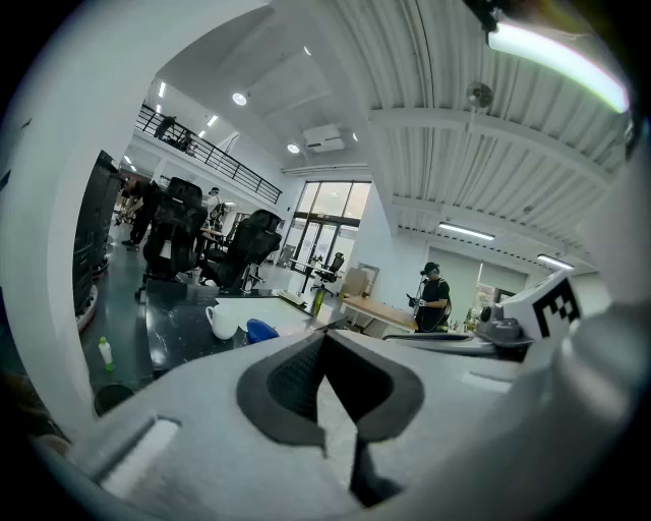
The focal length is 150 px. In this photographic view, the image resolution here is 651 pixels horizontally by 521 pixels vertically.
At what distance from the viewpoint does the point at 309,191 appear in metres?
6.69

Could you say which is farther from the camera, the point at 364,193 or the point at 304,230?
the point at 304,230

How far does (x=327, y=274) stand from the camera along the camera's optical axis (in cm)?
411.3

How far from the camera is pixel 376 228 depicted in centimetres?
493.2

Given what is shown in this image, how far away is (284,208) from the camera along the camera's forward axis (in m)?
6.92

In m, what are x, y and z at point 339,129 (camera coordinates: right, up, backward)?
(0.475, 4.362, -4.319)

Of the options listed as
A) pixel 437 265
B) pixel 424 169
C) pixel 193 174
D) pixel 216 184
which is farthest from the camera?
pixel 216 184

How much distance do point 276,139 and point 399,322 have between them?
740.6 centimetres

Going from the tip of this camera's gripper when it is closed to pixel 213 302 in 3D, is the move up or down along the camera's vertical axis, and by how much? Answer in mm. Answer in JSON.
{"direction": "down", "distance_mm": 129}

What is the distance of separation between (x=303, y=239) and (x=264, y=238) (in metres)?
5.01

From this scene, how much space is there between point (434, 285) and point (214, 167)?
691.0 centimetres

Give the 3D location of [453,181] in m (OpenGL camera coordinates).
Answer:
(1.938, 1.159, -1.789)

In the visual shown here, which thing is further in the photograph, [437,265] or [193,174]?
[193,174]

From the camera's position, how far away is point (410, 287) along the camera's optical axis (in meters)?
4.21

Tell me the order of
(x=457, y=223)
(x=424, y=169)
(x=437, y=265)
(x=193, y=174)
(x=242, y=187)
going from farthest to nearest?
(x=242, y=187) > (x=193, y=174) > (x=457, y=223) > (x=437, y=265) > (x=424, y=169)

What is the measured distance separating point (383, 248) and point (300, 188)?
4797 millimetres

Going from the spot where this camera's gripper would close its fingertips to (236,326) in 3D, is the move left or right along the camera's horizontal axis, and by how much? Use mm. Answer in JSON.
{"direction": "left", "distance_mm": 262}

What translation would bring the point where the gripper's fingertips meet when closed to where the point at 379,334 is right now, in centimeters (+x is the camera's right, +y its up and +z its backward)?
(110.4, -150.4, -273.4)

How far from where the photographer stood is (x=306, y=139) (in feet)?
17.10

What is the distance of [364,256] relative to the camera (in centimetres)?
496.4

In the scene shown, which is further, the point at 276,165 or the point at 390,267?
the point at 276,165

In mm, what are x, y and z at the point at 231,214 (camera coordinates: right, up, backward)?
(-3651, 1706, -5328)

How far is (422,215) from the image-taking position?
3.28 m

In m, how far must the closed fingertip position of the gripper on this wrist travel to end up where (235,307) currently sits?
0.64

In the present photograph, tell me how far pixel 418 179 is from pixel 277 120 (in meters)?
5.42

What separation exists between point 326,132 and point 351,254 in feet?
14.46

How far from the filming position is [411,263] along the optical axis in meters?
4.33
